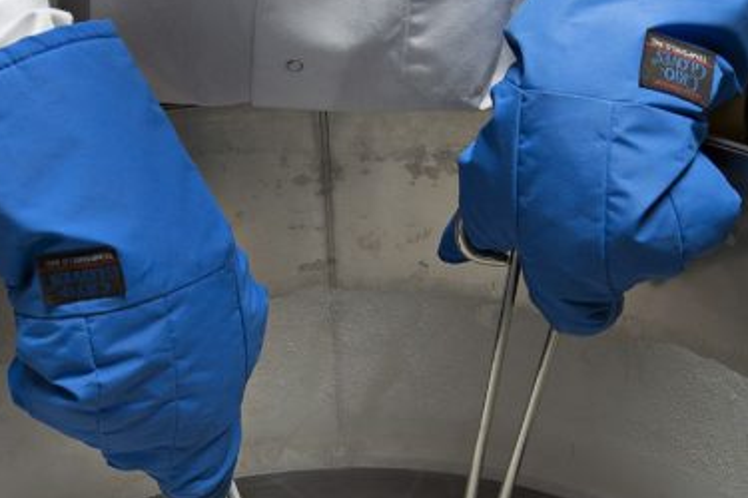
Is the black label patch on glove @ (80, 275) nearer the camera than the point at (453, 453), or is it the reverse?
black label patch on glove @ (80, 275)

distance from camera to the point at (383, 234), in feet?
6.3

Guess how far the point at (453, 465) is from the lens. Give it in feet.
6.0

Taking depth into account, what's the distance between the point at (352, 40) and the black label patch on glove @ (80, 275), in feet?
1.1

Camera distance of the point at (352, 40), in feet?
5.2

